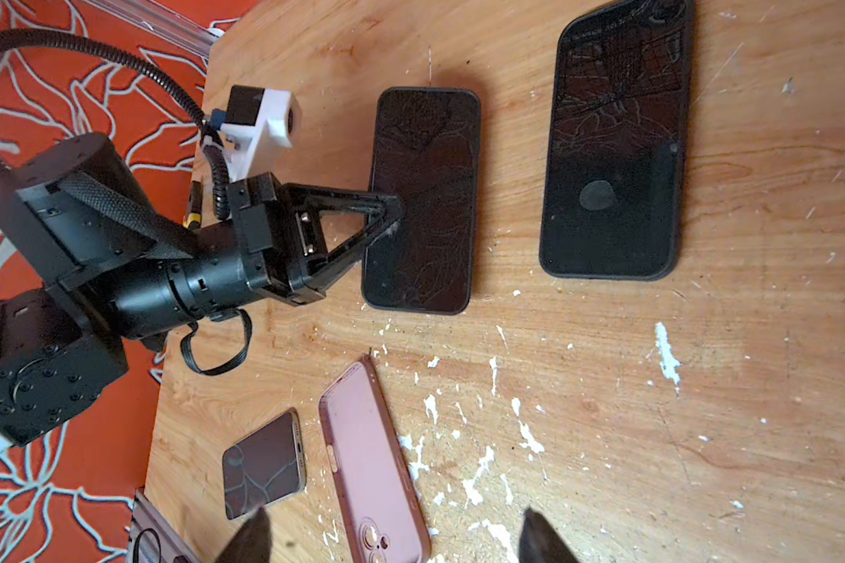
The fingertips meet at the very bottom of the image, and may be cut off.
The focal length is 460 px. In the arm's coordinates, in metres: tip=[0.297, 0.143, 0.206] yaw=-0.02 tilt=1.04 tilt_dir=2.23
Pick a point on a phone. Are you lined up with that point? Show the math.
Phone: pixel (611, 211)
Going straight down, the gripper lands at: (678, 459)
Offset right in the image ≈ -0.011 m
Offset up in the image ≈ 0.120 m
Image right, in the arm's axes = (cos(yaw), sin(yaw)) = (cos(-0.02), sin(-0.02)) = (1.000, -0.020)
Image up, in the arm's axes = (-sin(yaw), cos(yaw)) = (0.020, 1.000)
Move = offset right × image right + offset up × image up = -0.011 × (1.000, -0.020) + 0.120 × (0.020, 1.000) = (-0.009, 0.120) m
Goal = tip + move = (0.297, 0.143) + (-0.009, 0.120) = (0.288, 0.263) m
Length of the move = √((-0.009)² + 0.120²) = 0.120 m
Lined up (within 0.02 m)? 0.120 ≥ 0.02, so no
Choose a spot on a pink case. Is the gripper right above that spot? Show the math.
Pink case: pixel (374, 488)
Going straight down, the gripper lands at: (678, 459)
Offset right in the image ≈ -0.217 m
Offset up in the image ≈ -0.033 m
Image right, in the arm's axes = (cos(yaw), sin(yaw)) = (cos(-0.02), sin(-0.02)) = (1.000, -0.020)
Image up, in the arm's axes = (-sin(yaw), cos(yaw)) = (0.020, 1.000)
Move = offset right × image right + offset up × image up = -0.217 × (1.000, -0.020) + (-0.033) × (0.020, 1.000) = (-0.218, -0.029) m
Goal = tip + move = (0.297, 0.143) + (-0.218, -0.029) = (0.079, 0.114) m
Length of the move = √((-0.218)² + (-0.029)²) = 0.220 m
Lined up (within 0.02 m)? 0.220 ≥ 0.02, so no
